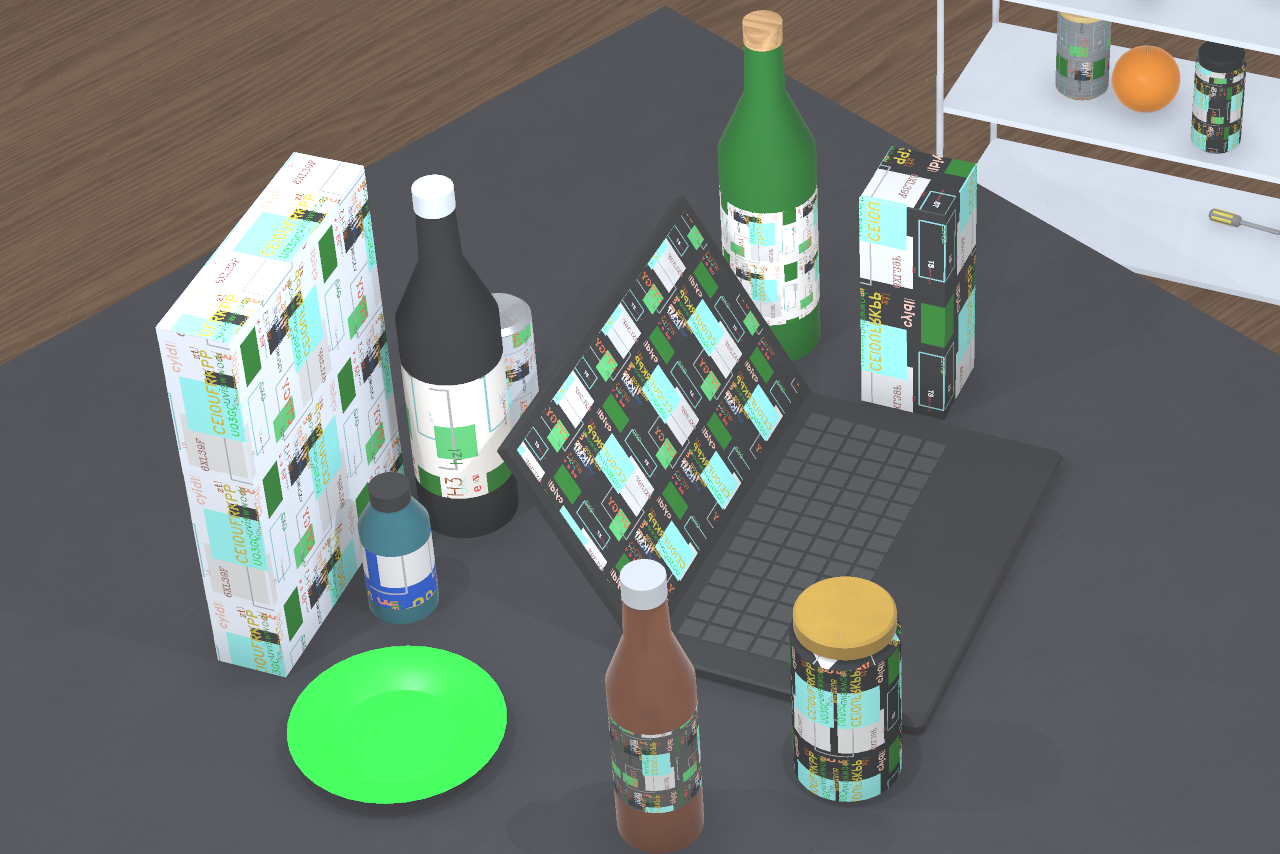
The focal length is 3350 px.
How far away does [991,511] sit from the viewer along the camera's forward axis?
2.511 meters

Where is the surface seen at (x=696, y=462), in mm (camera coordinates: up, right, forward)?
(-26, 42, 2501)

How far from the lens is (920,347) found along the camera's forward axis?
257.5cm

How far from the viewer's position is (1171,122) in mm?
4139

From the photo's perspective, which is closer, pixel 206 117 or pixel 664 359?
pixel 664 359

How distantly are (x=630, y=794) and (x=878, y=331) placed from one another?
1.630ft

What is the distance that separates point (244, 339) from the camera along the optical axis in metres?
2.251

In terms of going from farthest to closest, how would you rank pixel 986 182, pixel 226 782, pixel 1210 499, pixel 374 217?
pixel 986 182 → pixel 374 217 → pixel 1210 499 → pixel 226 782

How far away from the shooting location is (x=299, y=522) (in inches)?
94.39

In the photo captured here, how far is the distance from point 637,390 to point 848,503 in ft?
0.621

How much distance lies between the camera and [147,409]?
267.4cm

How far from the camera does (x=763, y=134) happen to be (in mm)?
2546

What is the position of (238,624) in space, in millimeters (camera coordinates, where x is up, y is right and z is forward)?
(-142, -289, 2414)

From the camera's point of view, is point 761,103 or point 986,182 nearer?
point 761,103

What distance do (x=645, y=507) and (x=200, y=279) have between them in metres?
0.379

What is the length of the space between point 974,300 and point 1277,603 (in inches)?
13.87

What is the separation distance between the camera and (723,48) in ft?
9.910
